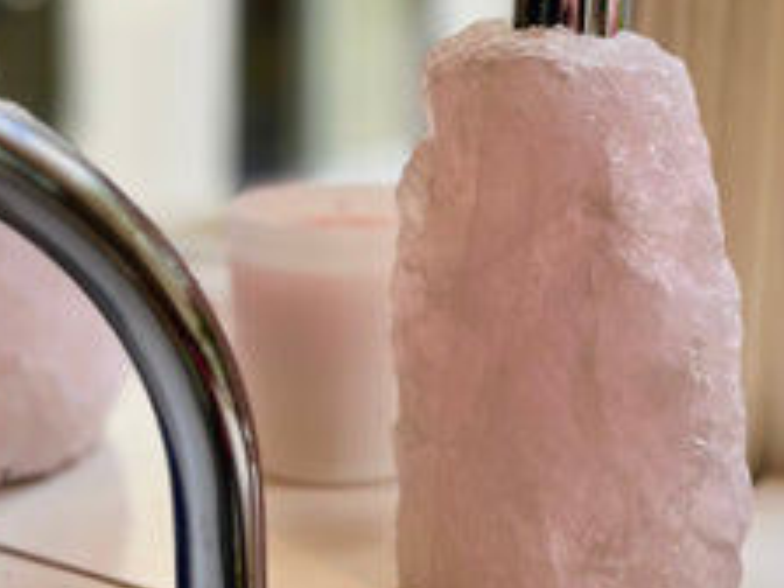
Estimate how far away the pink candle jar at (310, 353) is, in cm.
68.1
